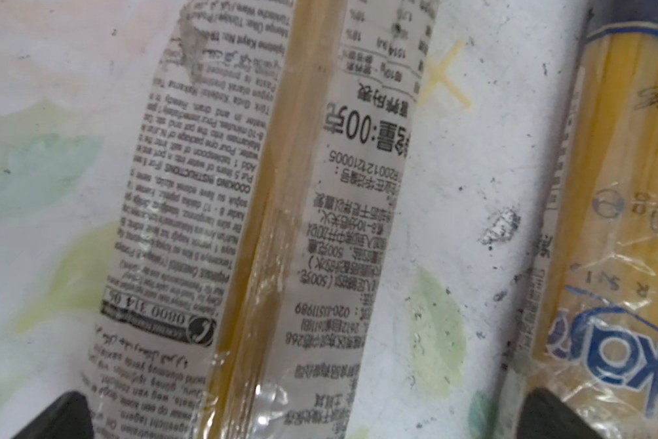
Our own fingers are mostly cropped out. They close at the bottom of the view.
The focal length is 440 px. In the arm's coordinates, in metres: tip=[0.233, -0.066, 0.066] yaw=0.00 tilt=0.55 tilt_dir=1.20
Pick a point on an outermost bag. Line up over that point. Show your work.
Outermost bag: pixel (293, 130)
Spot straight below the gripper: (283, 375)
Error right in the picture ≈ 0.002 m
Error up in the picture ≈ 0.061 m
Picture right, in the arm's axes = (cos(yaw), sin(yaw)) = (cos(0.00), sin(0.00)) = (1.000, 0.000)
Picture up, in the arm's axes = (-sin(yaw), cos(yaw)) = (0.000, 1.000)
Move = error right * picture right + error up * picture up = 0.002 * (1.000, 0.000) + 0.061 * (0.000, 1.000) = (0.002, 0.061) m
New position = tip + move = (0.233, -0.066) + (0.002, 0.061) = (0.235, -0.005) m
Length of the move = sqrt(0.002^2 + 0.061^2) = 0.061 m
Lined up before the move (within 0.02 m)? 0.061 >= 0.02, so no
